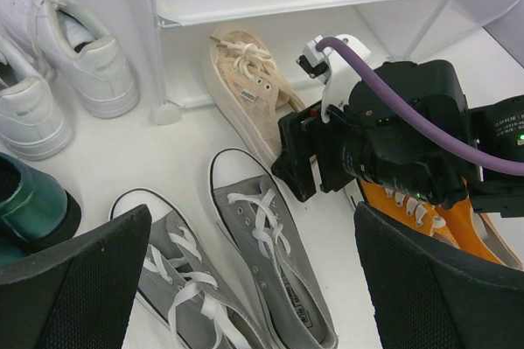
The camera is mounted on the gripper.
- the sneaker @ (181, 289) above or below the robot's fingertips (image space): below
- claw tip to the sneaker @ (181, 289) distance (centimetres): 21.2
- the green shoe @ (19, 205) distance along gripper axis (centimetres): 8.9
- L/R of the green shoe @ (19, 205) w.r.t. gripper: left
